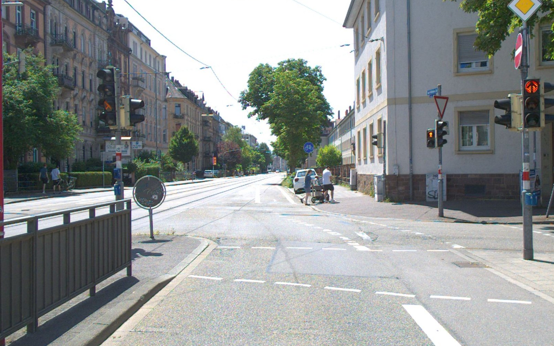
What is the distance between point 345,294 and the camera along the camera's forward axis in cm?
703

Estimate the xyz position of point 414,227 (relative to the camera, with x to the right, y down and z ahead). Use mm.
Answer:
(3698, 1385, 14822)

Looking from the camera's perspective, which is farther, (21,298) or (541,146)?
(541,146)

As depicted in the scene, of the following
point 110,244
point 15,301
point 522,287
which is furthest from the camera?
point 522,287

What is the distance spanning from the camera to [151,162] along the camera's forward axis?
221 feet

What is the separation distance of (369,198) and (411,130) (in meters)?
4.30

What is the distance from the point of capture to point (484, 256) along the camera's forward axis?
394 inches

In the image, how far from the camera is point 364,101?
30186mm

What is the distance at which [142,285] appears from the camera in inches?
276

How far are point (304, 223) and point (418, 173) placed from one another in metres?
8.67

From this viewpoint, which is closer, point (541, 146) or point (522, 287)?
point (522, 287)

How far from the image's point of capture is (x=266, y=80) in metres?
63.3

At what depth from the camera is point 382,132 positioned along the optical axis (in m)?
23.4

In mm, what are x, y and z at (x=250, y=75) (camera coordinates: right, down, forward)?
(-3059, -10637, 64149)

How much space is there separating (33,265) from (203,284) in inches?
121

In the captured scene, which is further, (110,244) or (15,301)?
(110,244)

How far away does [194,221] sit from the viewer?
16.6 metres

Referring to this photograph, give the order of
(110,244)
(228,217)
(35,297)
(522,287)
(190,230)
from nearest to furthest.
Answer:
(35,297) < (110,244) < (522,287) < (190,230) < (228,217)

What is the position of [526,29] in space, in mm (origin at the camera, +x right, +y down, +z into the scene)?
(4376, -2401, 9589)

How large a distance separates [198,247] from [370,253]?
329 centimetres

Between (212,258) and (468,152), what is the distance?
15.1m

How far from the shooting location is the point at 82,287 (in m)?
5.92

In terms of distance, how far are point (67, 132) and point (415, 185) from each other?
84.7ft
